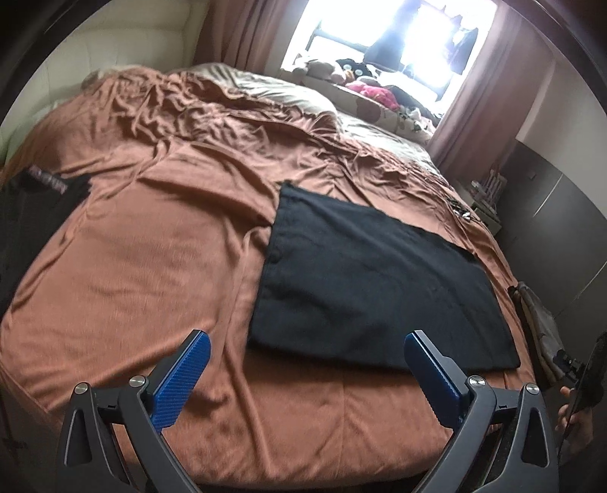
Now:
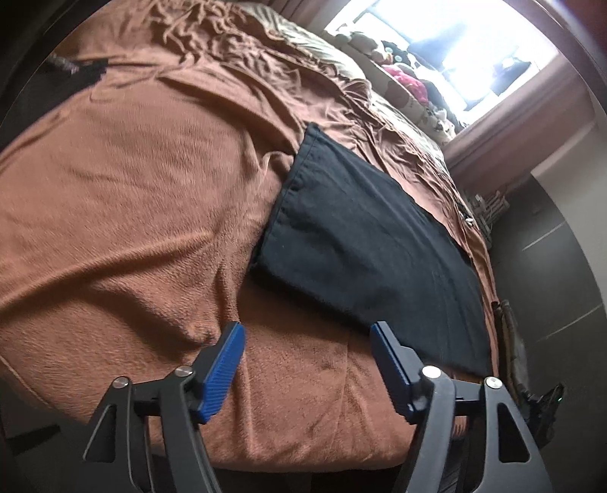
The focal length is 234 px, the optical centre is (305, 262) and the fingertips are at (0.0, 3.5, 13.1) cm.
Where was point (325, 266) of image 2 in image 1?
[308, 326]
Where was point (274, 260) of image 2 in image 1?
[263, 333]
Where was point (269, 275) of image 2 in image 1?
[261, 345]
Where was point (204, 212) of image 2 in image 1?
[205, 304]
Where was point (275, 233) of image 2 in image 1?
[262, 309]
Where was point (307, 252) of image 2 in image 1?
[291, 318]
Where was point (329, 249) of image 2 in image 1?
[311, 309]
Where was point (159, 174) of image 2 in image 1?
[163, 279]
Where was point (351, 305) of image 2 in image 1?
[337, 352]
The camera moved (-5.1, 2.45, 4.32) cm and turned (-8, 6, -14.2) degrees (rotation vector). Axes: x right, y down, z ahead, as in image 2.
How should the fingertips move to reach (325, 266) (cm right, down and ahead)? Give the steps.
Same point in image 1: (308, 326)
Lens distortion: small
Corrected for the turn = (308, 326) rotated by (8, -6, 14.2) degrees = (272, 288)
Parallax in x = 272 - 325 = -53 px
Pixels from centre = 272 - 305 = -33 px
Depth = (focal length * move right - pixels from centre * move ahead) / parallax = (234 * (-5.1) - (-33) * 4.32) / (-53) = (-1193.4 - (-142.56)) / (-53) = -1050.84 / (-53) = 19.8 cm
Right of the camera = (x - centre x) * depth / focal length = (325 - 305) * 19.8 / 234 = 1.7 cm
Down from the camera = (y - centre y) * depth / focal length = (266 - 262) * 19.8 / 234 = 0.3 cm
From the fingertips = (right, down, depth) - fingertips = (1.7, 0.3, 19.8) - (0.0, 3.5, 13.1) = (1.7, -3.2, 6.7) cm
Would the fingertips close on that exact spot? no
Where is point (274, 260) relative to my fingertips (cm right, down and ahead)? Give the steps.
Same point in image 1: (263, 333)
Lens distortion: small
Corrected for the turn = (263, 333) rotated by (8, -6, 14.2) degrees = (227, 285)
Parallax in x = 227 - 274 = -47 px
Pixels from centre = 227 - 305 = -78 px
Depth = (focal length * move right - pixels from centre * move ahead) / parallax = (234 * (-5.1) - (-78) * 4.32) / (-47) = (-1193.4 - (-336.96)) / (-47) = -856.44 / (-47) = 18.2 cm
Right of the camera = (x - centre x) * depth / focal length = (274 - 305) * 18.2 / 234 = -2.4 cm
Down from the camera = (y - centre y) * depth / focal length = (260 - 262) * 18.2 / 234 = -0.2 cm
From the fingertips = (right, down, depth) - fingertips = (-2.4, -0.2, 18.2) - (0.0, 3.5, 13.1) = (-2.4, -3.7, 5.1) cm
Would the fingertips close on that exact spot? no
